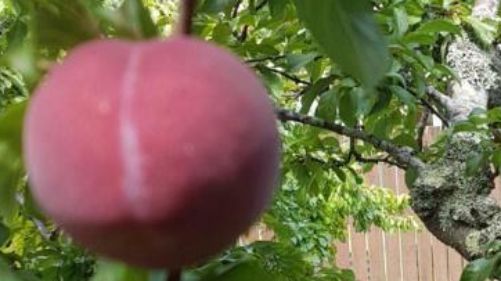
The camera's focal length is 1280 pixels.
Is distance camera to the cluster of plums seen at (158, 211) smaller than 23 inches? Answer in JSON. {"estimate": true}
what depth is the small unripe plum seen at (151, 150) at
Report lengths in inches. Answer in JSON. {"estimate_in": 10.4}
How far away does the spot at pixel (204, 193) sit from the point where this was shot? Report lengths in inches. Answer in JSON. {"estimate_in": 10.4}
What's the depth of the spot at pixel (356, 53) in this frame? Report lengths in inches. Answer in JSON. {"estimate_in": 14.2}
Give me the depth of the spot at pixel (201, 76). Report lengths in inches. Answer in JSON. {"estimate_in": 10.7}
